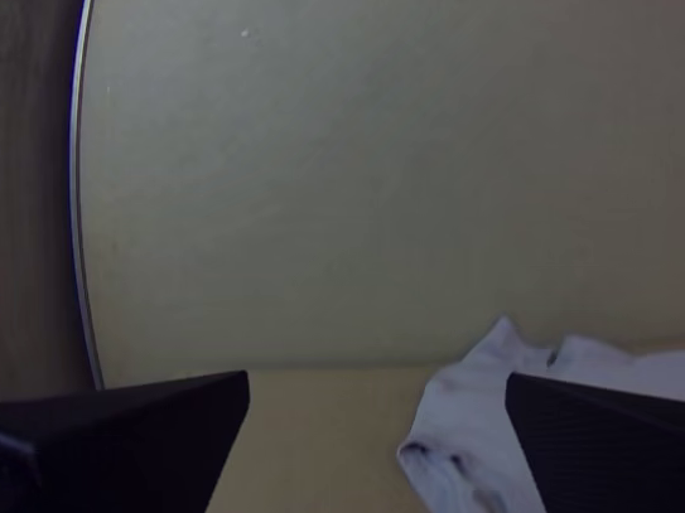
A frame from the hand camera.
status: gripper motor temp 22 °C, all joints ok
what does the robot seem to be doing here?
probably reaching to pick up or handle a cloth
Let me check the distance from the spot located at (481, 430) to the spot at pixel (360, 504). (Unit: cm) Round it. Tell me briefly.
About 14 centimetres, straight-line.
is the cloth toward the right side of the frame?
yes, lower right
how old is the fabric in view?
can't tell from the photo
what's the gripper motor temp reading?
The gripper motor is at 22 °C.
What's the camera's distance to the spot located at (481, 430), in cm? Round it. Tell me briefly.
Roughly 37 centimetres.
